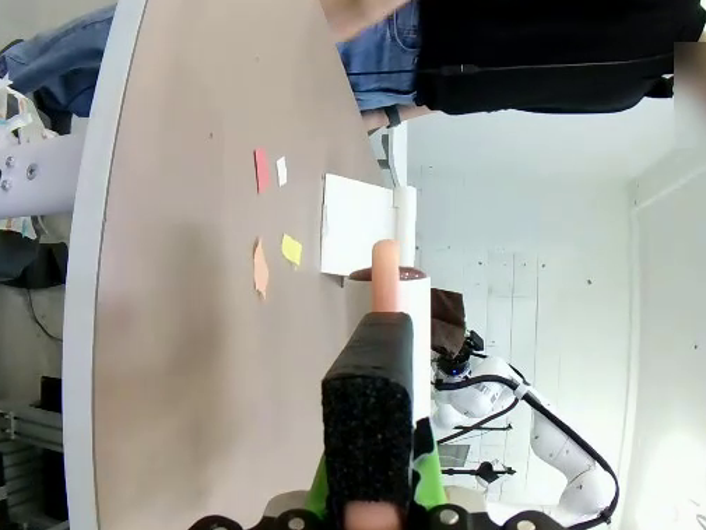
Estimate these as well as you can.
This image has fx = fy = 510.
From the viewpoint of this photo, point (285, 281) is 39 cm away.
From the viewpoint of this photo, point (516, 258) is 399 cm away.
From the viewpoint of this photo, point (610, 353) is 368 cm away.
From the viewpoint of this photo, point (659, 378) is 317 cm away.
From the viewpoint of this photo, point (250, 358) is 32 cm away.
From the viewpoint of this photo, point (411, 501) is 10 cm away.
The camera is separated from point (71, 7) by 112 cm.
